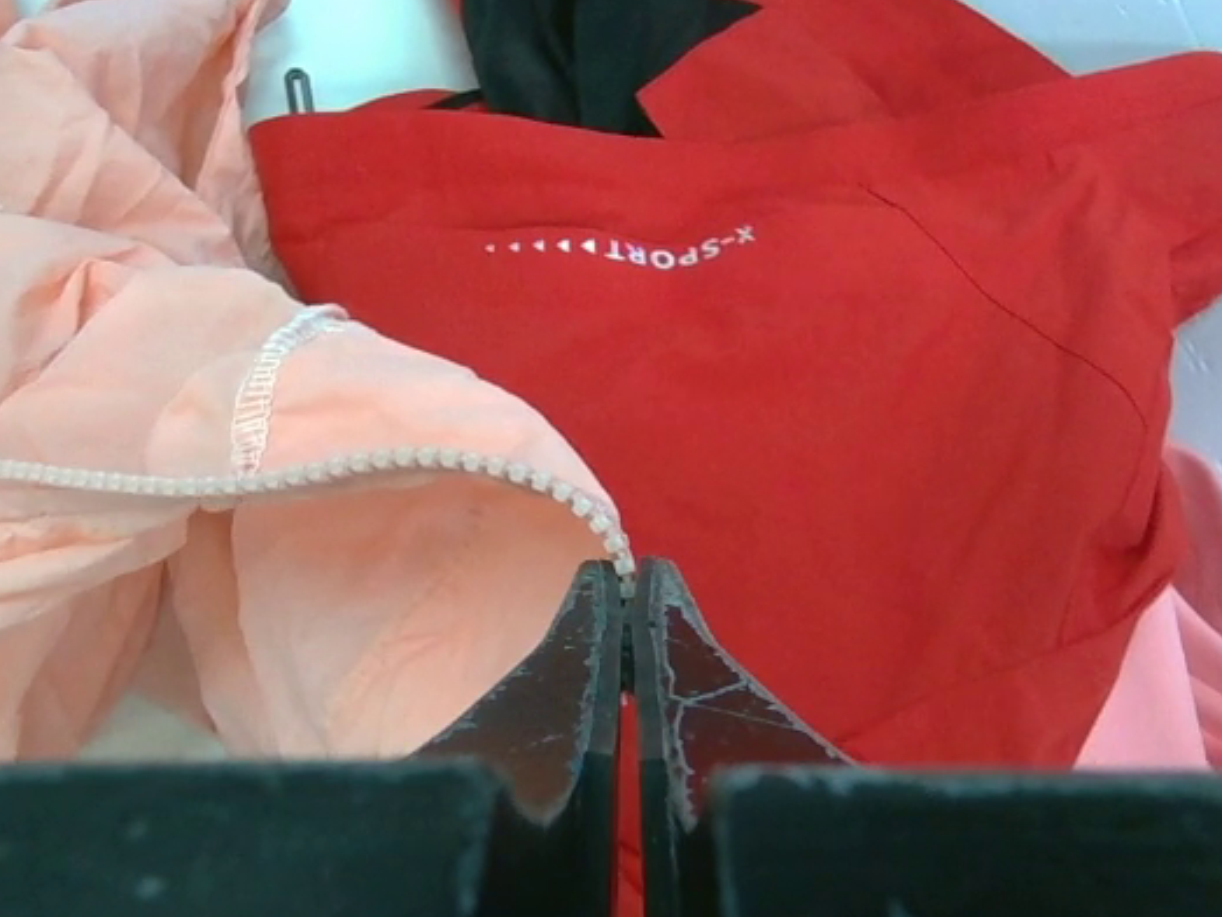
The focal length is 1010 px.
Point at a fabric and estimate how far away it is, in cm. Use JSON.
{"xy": [829, 299], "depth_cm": 33.7}
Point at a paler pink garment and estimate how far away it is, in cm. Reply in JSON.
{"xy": [38, 346], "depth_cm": 25.3}
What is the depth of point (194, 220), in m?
0.30
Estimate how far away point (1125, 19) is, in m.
0.40
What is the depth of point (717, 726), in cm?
8.4
